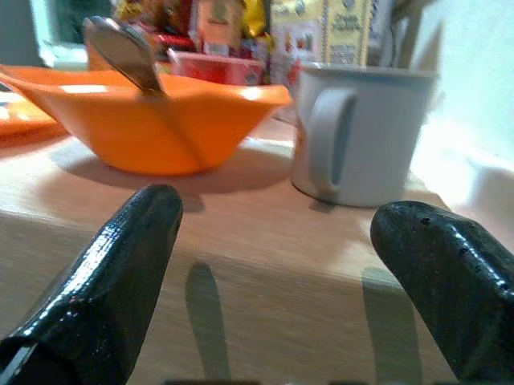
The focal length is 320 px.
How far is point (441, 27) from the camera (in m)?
0.37
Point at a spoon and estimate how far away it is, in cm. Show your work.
Location: (120, 52)
Opposite edges: (88, 18), (158, 78)
Apparent span = sqrt((158 - 88)**2 + (78 - 18)**2) = 92 px
Real span ~ 3.4 cm
Distance = focal length * real span / apparent span = 320 * 3.4 / 92 = 11.8 cm
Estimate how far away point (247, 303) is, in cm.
13.8
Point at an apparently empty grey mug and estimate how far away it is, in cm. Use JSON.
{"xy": [361, 129], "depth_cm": 17.3}
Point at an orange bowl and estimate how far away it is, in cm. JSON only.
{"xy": [152, 112], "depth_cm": 15.4}
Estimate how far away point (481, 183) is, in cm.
21.3
